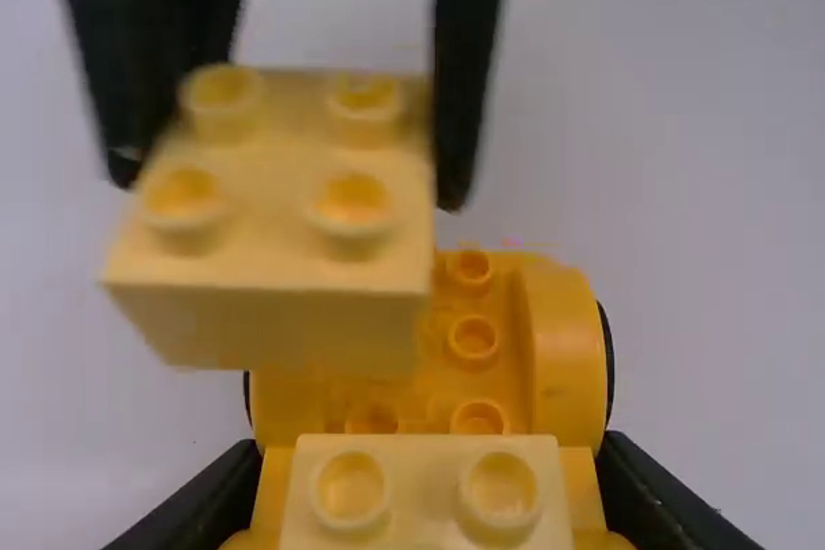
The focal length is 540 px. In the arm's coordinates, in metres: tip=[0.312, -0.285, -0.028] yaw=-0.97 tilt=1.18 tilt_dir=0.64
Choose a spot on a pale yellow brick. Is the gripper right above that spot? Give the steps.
Pale yellow brick: at (427, 506)
Going straight down, the gripper lands at: (429, 467)
Offset right in the picture ≈ 0.002 m
Offset up in the picture ≈ -0.016 m
Picture right, in the arm's axes = (cos(yaw), sin(yaw)) = (cos(-0.97), sin(-0.97)) = (0.565, -0.825)
Picture up, in the arm's axes = (-sin(yaw), cos(yaw)) = (0.825, 0.565)
Move = offset right * picture right + offset up * picture up = 0.002 * (0.565, -0.825) + (-0.016) * (0.825, 0.565) = (-0.012, -0.011) m
New position = tip + move = (0.312, -0.285) + (-0.012, -0.011) = (0.300, -0.296) m
Length of the move = sqrt((-0.012)^2 + (-0.011)^2) = 0.016 m
Lined up (within 0.02 m)? 0.016 < 0.02, so yes
